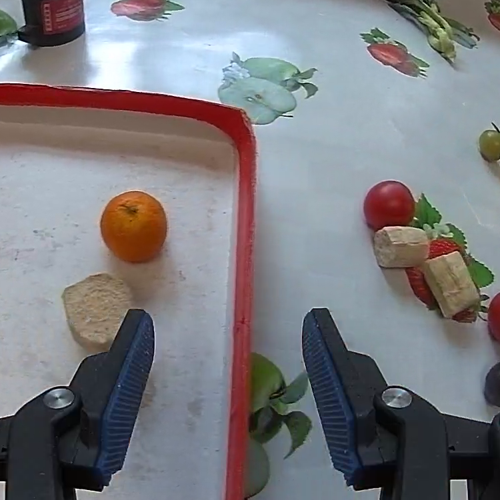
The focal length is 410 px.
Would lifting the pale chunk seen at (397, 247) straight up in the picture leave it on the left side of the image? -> No.
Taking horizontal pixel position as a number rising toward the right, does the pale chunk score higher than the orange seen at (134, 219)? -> Yes.
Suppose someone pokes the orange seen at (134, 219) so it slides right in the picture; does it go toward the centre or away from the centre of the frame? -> Toward the centre.
